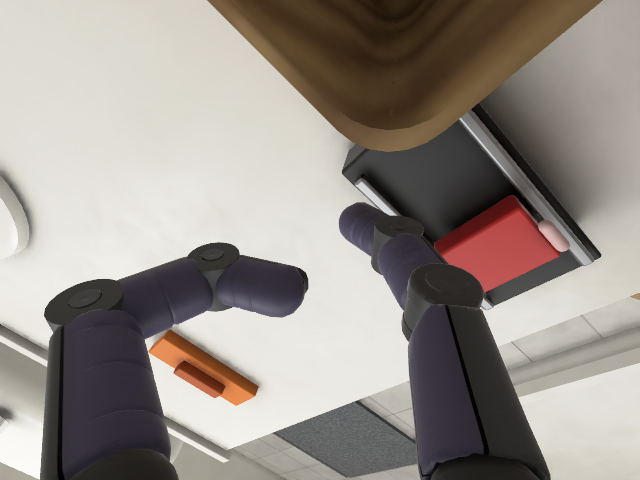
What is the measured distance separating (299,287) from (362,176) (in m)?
0.102

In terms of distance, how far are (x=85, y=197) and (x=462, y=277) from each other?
1.024 ft

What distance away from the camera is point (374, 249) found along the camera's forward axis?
122mm

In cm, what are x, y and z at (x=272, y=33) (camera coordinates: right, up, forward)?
(-1.0, 4.5, 7.2)

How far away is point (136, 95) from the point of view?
22.3 centimetres

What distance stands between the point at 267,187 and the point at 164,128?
0.268 feet

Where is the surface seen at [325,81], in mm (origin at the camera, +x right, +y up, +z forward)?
(1, 37, 77)

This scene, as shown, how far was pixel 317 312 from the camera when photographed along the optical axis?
0.313m

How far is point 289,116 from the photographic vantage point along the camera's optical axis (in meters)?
0.212

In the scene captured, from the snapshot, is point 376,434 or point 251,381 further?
point 376,434

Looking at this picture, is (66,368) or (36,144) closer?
(66,368)

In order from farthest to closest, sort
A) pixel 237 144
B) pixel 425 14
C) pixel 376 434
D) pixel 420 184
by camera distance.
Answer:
pixel 376 434
pixel 237 144
pixel 420 184
pixel 425 14

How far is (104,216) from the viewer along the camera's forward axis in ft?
0.962

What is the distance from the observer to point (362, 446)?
7.668 ft

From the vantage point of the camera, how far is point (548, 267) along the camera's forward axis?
0.655 feet

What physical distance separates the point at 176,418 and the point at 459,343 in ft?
1.864

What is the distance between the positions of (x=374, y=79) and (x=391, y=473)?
3127mm

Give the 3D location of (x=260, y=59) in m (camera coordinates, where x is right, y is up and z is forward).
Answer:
(-0.035, 0.106, 0.196)

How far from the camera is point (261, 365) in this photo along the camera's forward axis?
38.3 cm

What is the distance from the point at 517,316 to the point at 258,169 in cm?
23.6

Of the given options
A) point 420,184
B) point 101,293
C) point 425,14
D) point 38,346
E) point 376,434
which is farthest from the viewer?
point 376,434

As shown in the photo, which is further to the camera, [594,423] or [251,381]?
[594,423]

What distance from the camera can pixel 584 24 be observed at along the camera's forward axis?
0.160 m
